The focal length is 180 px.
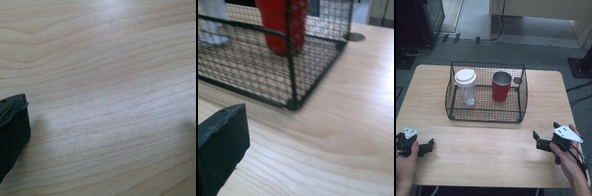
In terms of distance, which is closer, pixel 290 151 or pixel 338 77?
pixel 290 151

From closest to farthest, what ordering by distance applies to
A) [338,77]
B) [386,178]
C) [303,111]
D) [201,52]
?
[386,178], [303,111], [338,77], [201,52]

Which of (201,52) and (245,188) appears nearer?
(245,188)

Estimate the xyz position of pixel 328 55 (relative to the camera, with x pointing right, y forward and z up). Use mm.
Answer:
(59, 315, 76)

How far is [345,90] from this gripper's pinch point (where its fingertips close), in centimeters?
14.5

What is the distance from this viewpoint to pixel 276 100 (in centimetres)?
24.2

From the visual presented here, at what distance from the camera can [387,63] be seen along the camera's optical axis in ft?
0.940

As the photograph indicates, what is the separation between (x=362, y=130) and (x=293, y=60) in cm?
10.8

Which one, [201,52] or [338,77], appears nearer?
[338,77]

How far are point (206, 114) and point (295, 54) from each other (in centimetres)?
16.8

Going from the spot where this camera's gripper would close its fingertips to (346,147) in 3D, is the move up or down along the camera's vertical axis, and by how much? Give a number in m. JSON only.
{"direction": "down", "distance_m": 0.045}

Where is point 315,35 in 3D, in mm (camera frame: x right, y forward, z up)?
(44, 378, 134)

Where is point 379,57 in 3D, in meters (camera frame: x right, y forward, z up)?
(0.150, 0.302, 0.073)

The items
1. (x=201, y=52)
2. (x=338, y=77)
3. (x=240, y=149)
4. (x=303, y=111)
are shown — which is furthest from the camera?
(x=201, y=52)

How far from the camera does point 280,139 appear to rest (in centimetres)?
19.7

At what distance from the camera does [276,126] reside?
210 millimetres

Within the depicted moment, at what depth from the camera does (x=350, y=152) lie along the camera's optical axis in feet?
0.574

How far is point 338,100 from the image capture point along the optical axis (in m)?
0.233

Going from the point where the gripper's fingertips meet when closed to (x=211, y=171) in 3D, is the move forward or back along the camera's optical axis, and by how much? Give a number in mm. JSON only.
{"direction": "back", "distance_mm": 45}

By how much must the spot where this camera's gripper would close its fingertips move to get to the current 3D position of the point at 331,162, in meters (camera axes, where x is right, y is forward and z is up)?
(0.011, 0.059, -0.057)

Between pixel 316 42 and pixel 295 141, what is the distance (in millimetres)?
233

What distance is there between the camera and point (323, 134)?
0.640 feet

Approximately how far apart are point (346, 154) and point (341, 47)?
0.706ft

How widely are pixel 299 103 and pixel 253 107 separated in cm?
6.0

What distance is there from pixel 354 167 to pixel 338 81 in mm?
135

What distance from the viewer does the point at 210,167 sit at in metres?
0.065

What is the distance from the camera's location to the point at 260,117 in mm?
223
